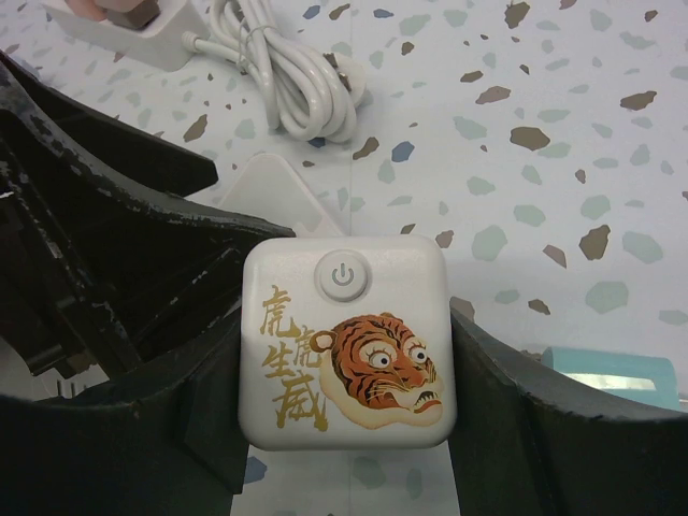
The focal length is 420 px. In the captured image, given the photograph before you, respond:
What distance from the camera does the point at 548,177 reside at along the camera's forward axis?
22.4 centimetres

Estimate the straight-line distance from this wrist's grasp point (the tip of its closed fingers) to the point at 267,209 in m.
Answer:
0.08

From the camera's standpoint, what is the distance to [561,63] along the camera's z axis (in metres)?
0.25

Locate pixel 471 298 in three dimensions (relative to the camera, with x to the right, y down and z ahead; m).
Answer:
(0.058, 0.017, 0.207)

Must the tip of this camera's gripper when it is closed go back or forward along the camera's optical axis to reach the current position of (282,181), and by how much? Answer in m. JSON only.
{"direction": "forward", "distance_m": 0.053}

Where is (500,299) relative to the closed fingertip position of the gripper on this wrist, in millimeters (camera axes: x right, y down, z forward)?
(73, -1, 55)

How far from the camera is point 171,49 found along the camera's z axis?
1.033ft

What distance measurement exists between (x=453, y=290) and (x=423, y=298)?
0.10 meters

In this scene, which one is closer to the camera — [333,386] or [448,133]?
[333,386]

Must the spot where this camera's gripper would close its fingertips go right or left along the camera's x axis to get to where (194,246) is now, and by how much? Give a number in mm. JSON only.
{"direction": "left", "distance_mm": 50}

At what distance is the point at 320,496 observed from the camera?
18.6cm

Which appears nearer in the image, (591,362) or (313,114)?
(591,362)

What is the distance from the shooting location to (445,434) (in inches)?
4.07

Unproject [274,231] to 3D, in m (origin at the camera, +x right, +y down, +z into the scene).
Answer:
(-0.030, -0.013, 0.165)

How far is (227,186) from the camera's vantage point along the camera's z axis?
267 millimetres

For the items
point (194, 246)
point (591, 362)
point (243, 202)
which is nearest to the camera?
point (194, 246)

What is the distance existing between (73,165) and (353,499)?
16.6 centimetres

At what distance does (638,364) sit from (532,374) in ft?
0.34

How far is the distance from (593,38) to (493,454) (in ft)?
0.89

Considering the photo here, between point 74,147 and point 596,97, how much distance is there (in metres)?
0.26

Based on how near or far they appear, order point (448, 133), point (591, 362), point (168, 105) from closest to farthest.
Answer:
point (591, 362), point (448, 133), point (168, 105)

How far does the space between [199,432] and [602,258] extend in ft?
0.64

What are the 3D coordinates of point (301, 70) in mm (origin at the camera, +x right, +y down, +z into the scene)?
(-28, -108, 235)

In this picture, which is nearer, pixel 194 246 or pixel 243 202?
pixel 194 246

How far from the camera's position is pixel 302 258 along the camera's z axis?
117 mm

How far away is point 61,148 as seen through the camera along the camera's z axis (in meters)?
0.08

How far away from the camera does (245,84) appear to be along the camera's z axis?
0.30m
